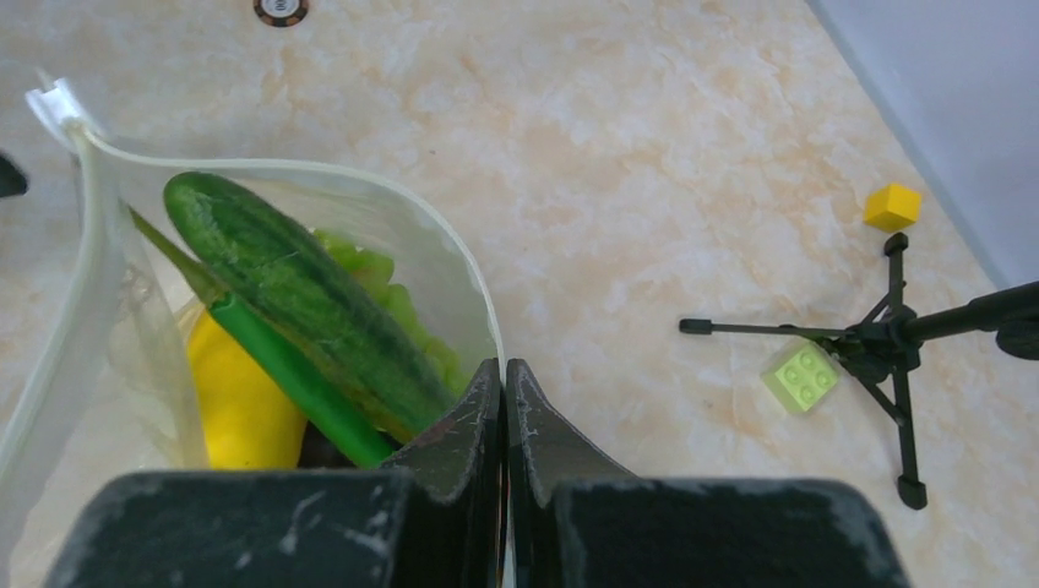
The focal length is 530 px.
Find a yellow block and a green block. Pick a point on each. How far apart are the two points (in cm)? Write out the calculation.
Yellow block: at (892, 205), depth: about 39.5 cm
Green block: at (803, 376), depth: about 35.5 cm
Offset in the image plane: about 15.2 cm
Depth offset = 39.5 - 35.5 = 4.0 cm
Distance = sqrt(offset in the image plane^2 + depth offset^2) = sqrt(15.2^2 + 4.0^2) = 15.7 cm
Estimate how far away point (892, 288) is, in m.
0.362
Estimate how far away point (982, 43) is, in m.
0.393
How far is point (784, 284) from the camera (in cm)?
39.4
